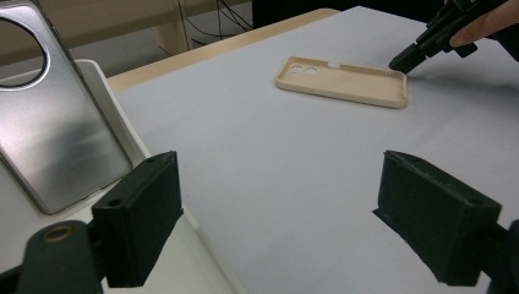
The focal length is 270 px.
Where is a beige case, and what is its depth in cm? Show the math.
Pixel: (365, 85)
Edges: (282, 70), (405, 91)
Apparent size = sqrt((405 - 282)**2 + (91 - 70)**2) = 125 px
True size ~ 17.0 cm
Distance from the camera = focal length * true size / apparent size = 270 * 17.0 / 125 = 36.7 cm
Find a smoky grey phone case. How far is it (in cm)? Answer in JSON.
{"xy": [64, 156], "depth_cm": 22.7}
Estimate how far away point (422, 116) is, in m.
0.315
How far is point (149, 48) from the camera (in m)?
2.089
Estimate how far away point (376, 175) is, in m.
0.253
